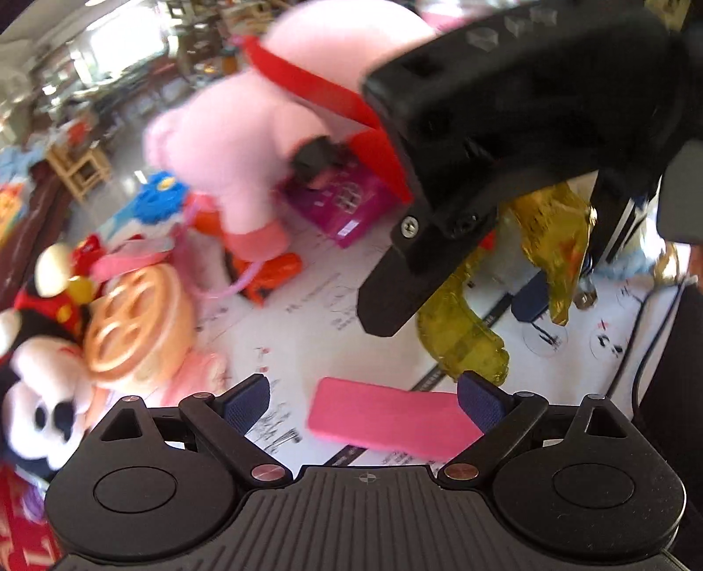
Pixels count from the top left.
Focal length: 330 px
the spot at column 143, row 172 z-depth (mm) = 1719
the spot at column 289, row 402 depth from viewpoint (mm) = 190
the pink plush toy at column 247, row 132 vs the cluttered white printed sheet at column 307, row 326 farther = cluttered white printed sheet
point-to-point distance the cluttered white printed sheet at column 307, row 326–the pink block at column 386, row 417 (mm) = 84
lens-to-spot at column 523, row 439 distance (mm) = 71
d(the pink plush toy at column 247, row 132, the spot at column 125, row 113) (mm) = 4700
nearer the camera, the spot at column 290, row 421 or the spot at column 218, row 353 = spot at column 290, row 421
